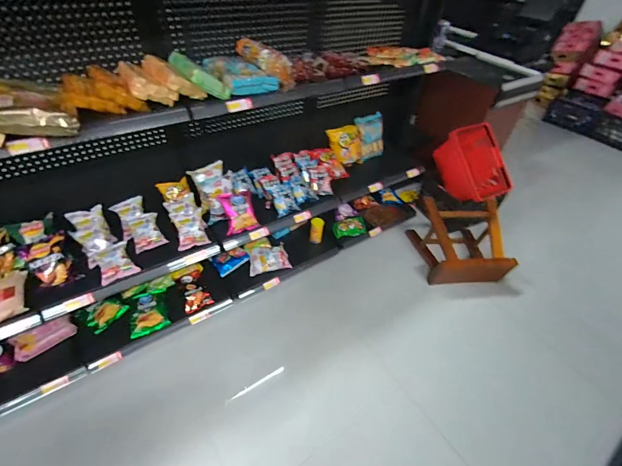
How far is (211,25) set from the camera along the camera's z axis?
4.054 feet

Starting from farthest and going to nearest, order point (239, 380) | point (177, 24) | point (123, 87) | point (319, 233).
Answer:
point (319, 233), point (239, 380), point (177, 24), point (123, 87)

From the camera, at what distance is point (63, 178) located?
1.34 meters

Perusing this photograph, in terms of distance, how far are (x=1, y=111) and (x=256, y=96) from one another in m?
0.76

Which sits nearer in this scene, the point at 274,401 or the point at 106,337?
the point at 106,337

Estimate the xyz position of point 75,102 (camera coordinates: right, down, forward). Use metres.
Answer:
(-0.717, -0.398, 0.989)

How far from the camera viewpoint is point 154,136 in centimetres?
137.0

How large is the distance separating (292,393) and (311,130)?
1434 millimetres

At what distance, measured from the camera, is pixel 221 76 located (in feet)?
3.87

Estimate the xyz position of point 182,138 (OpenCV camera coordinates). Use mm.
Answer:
(-570, -419, 1436)

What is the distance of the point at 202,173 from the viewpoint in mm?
1578

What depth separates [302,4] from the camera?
1.34m

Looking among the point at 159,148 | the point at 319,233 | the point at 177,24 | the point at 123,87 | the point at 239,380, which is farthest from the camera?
the point at 319,233

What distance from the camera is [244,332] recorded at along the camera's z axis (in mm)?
1711

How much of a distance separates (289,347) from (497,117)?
2.05 meters

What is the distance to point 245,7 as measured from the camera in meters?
1.27

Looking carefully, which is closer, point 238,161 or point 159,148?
point 159,148

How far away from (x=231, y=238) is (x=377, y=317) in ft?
3.24

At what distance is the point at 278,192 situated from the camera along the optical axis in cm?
160.4

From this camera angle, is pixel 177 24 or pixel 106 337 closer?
pixel 177 24

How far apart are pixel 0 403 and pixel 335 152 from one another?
194.2cm

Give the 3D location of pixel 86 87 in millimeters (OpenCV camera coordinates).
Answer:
(-711, -463, 1030)

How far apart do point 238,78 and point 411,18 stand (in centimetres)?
118.8
